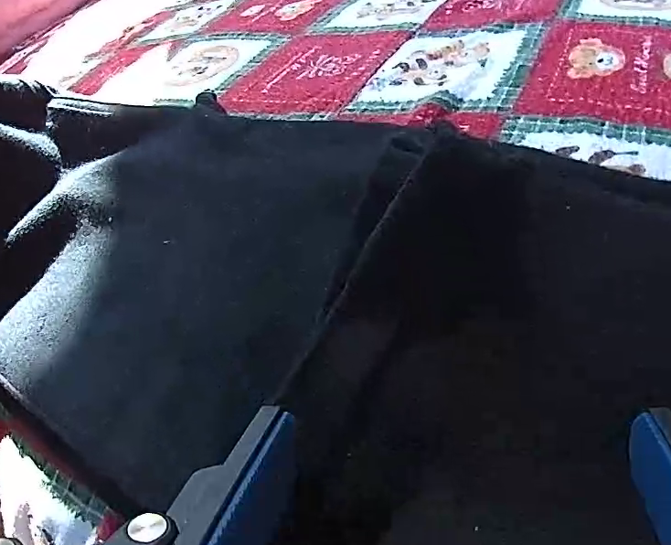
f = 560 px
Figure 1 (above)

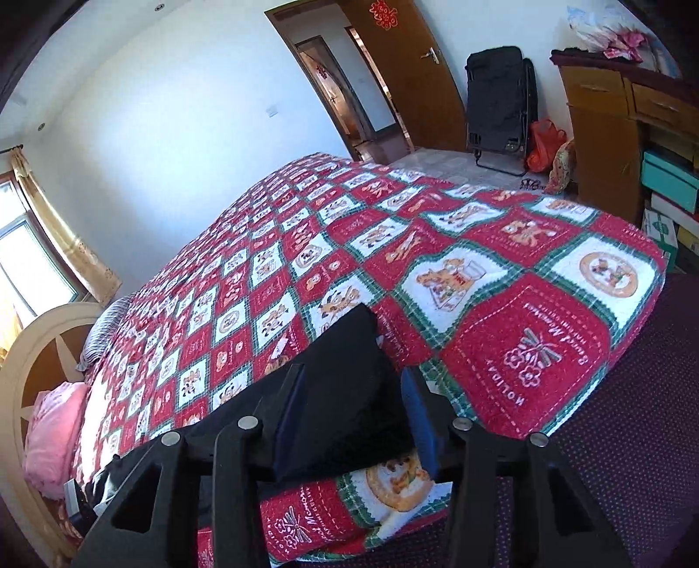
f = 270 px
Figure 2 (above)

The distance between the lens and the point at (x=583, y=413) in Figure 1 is twelve centimetres.
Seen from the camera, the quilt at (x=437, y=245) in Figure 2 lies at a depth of twenty-six centimetres.
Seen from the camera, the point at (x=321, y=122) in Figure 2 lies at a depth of two hundred seven centimetres.
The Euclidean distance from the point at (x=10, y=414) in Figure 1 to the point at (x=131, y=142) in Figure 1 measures fourteen centimetres.
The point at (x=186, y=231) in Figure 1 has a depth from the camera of twenty-one centimetres.
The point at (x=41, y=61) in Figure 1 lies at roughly fifty-five centimetres from the camera.
